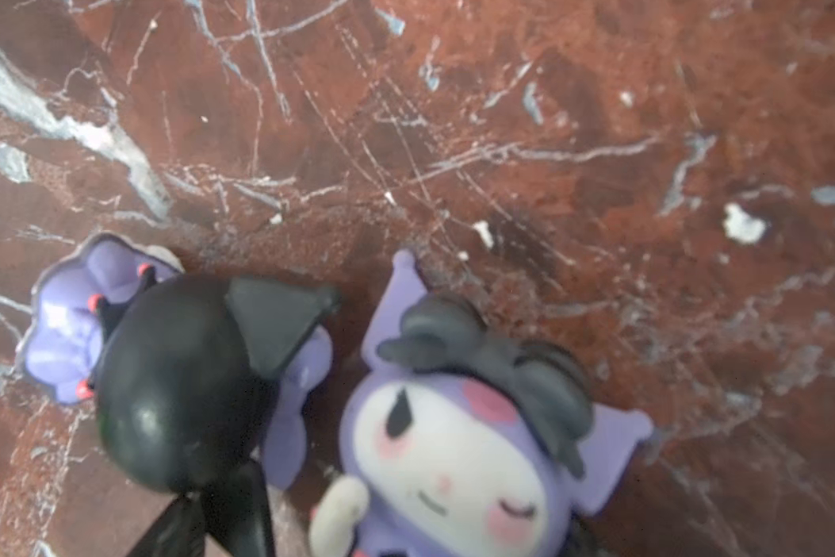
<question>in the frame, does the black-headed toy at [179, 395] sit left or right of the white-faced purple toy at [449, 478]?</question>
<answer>left</answer>
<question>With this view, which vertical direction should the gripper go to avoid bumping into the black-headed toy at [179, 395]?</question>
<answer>down</answer>
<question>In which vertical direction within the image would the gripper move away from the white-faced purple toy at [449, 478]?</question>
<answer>down</answer>
